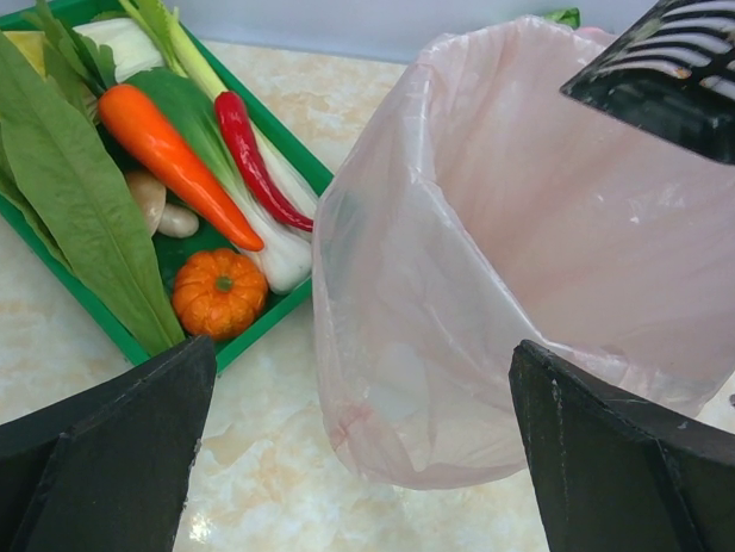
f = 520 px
[INFO] sideways move to the carrot at 132,118: left by 7.1 inches
[INFO] the red chilli at 231,112 left-right relation to gripper: left
[INFO] the carrot at 132,118 forward separation from the fingertips along the gripper's pointing direction: 11.1 inches
[INFO] the small pumpkin at 220,285 offset from gripper (L/R): left by 4.4 inches
[INFO] the red chilli at 231,112 depth along approach from the gripper tips: 12.7 inches
